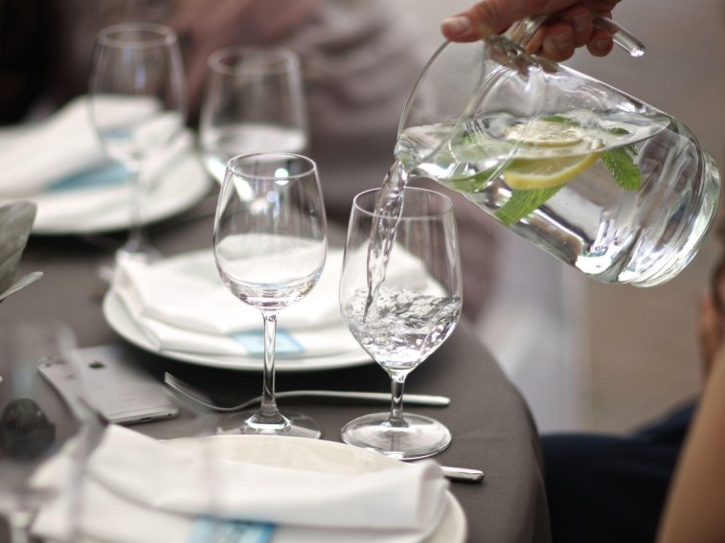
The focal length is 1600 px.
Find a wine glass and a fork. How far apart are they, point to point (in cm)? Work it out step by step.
Wine glass: at (269, 259), depth ≈ 109.4 cm
Fork: at (298, 394), depth ≈ 116.2 cm
Offset across the image ≈ 9.9 cm
Depth offset = 116.2 - 109.4 = 6.8 cm
Straight-line distance = sqrt(offset across the image^2 + depth offset^2) = sqrt(9.9^2 + 6.8^2) = 12.0 cm
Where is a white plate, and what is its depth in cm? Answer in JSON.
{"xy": [54, 204], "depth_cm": 152.2}
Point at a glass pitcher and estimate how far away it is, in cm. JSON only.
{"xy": [561, 157], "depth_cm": 104.8}
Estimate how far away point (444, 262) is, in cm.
107.3
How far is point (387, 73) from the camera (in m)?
2.152
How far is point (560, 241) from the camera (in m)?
1.101
